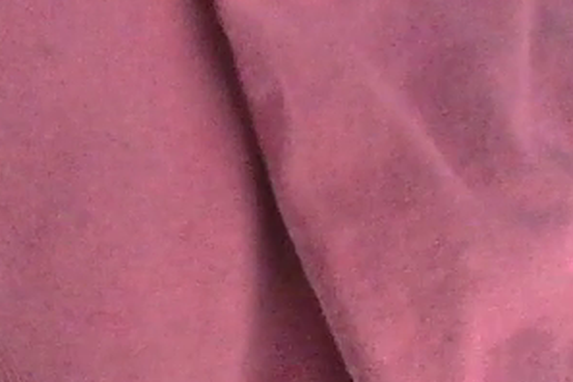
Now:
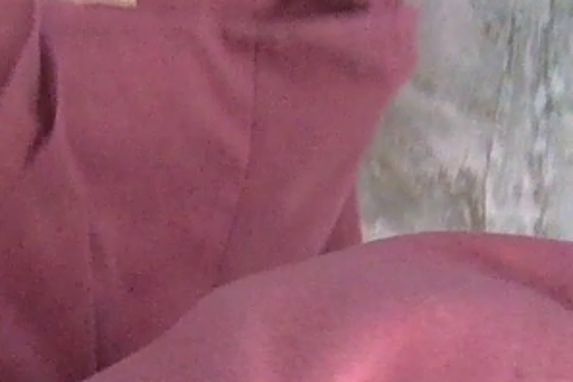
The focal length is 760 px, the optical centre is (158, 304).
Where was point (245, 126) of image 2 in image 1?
out of view
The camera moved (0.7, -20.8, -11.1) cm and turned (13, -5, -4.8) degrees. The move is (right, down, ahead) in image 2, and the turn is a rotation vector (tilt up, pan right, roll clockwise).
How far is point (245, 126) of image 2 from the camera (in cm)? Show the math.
Match in image 1: out of view, so can't triangulate
Depth ≈ 27.4 cm
